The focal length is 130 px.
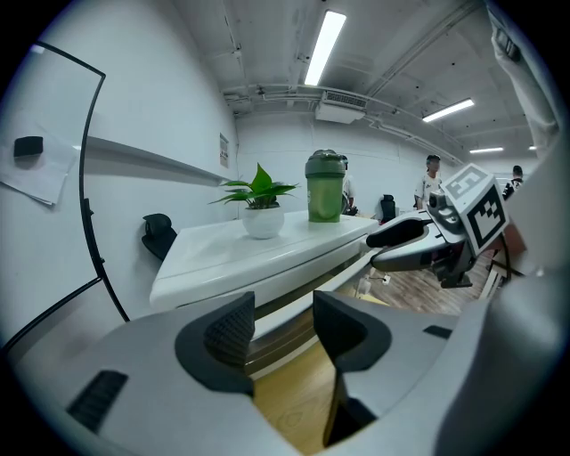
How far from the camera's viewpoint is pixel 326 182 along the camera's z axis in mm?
251

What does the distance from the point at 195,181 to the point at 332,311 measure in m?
1.940

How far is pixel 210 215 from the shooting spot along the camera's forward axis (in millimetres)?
1886

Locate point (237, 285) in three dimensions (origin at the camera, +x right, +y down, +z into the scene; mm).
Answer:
(-43, 56, 116)

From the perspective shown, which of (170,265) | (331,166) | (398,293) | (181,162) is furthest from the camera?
(398,293)

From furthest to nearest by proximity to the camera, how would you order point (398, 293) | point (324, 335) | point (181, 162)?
point (398, 293)
point (181, 162)
point (324, 335)

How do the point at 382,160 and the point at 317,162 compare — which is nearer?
the point at 317,162

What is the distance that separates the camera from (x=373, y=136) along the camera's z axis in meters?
2.715

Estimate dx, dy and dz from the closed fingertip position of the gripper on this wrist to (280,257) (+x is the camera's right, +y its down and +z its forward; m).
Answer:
(-0.011, -0.019, 0.032)

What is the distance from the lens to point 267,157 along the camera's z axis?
2.800 metres

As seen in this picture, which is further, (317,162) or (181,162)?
(181,162)

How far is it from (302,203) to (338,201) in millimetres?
2838

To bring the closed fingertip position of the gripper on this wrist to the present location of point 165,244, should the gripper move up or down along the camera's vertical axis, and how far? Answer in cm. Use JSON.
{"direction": "down", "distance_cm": 9.3}

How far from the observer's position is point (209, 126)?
1.487 m

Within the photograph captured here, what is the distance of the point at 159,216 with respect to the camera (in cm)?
88.0

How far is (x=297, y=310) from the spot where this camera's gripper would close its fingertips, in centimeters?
3.0

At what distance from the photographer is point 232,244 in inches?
7.03

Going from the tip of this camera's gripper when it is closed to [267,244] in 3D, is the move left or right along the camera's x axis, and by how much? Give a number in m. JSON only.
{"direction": "left", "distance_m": 0.028}

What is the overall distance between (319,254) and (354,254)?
0.108 meters

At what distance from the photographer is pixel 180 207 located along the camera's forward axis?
1231 millimetres

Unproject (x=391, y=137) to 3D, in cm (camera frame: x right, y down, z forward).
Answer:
(299.2, -244.3, 270.7)

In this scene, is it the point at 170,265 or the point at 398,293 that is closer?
the point at 170,265

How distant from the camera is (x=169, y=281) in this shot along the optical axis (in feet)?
0.302

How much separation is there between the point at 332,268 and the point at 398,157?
457.3cm

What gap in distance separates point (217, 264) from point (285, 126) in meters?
3.409

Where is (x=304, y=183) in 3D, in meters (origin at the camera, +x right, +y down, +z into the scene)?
(0.478, -0.954, 2.958)

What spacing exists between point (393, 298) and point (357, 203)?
248.6cm
